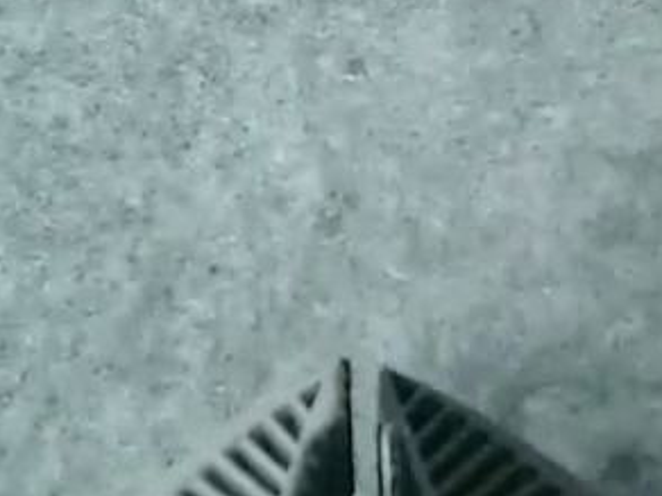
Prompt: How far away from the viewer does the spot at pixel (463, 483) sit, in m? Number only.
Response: 0.103

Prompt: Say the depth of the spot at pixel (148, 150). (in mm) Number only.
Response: 204

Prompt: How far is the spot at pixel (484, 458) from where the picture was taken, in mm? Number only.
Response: 107

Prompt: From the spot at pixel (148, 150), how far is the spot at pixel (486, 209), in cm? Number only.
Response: 6.6

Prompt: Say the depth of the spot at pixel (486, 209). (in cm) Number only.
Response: 19.0

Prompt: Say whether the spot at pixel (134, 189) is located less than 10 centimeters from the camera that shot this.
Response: No

